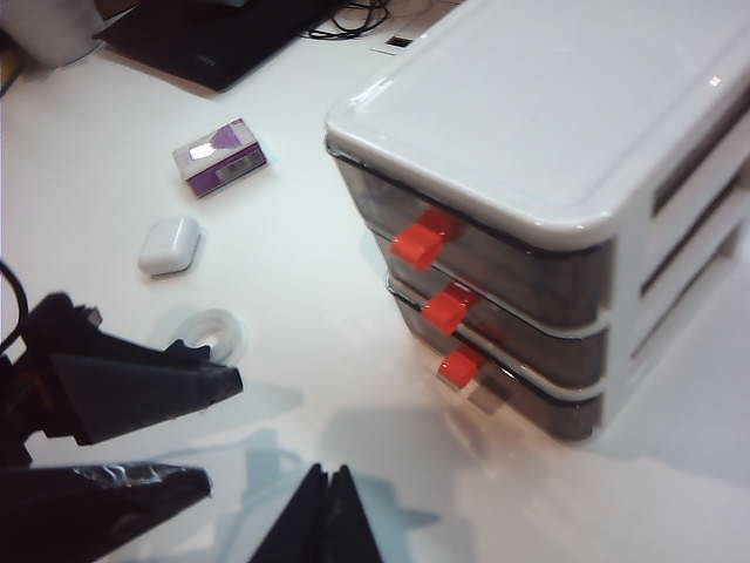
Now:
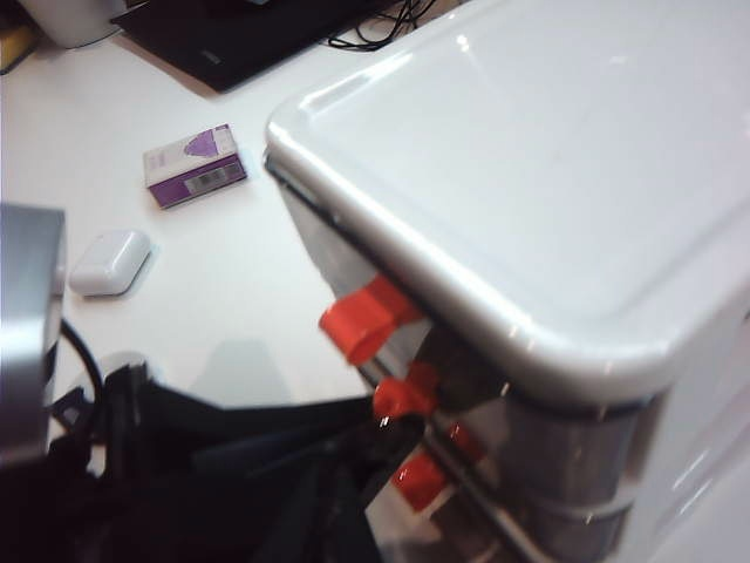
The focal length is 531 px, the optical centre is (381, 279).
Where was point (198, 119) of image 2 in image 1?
[207, 116]
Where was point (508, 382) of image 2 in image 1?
[528, 250]
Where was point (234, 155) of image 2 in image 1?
[255, 144]
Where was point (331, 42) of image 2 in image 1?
[311, 34]
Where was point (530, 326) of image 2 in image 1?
[535, 214]
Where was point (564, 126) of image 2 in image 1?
[540, 97]
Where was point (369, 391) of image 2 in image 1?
[408, 321]
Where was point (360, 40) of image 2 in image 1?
[338, 29]
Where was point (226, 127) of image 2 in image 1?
[241, 121]
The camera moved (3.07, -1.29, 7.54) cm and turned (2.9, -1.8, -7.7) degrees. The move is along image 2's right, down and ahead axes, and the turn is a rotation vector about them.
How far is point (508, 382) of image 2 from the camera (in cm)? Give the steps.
In image 1: (528, 250)
Lens distortion: small
Without the rotation = (528, 250) rotated by (-2.9, 1.8, 7.7) degrees = (547, 298)
Shift in y = 298 - 382 = -84 px
Pixels from centre = 298 - 279 = 19 px
Depth = (focal length * move down - pixels from centre * move ahead) / shift = (531 * (-1.29) - 19 * 7.54) / (-84) = (-684.99 - 143.26) / (-84) = -828.25 / (-84) = 9.9 cm
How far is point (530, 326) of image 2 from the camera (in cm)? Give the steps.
In image 1: (535, 214)
Lens distortion: small
Without the rotation = (535, 214) rotated by (-2.9, 1.8, 7.7) degrees = (558, 263)
Shift in y = 263 - 326 = -63 px
Pixels from centre = 263 - 279 = -16 px
Depth = (focal length * move down - pixels from centre * move ahead) / shift = (531 * (-1.29) - (-16) * 7.54) / (-63) = (-684.99 - (-120.64)) / (-63) = -564.35 / (-63) = 9.0 cm
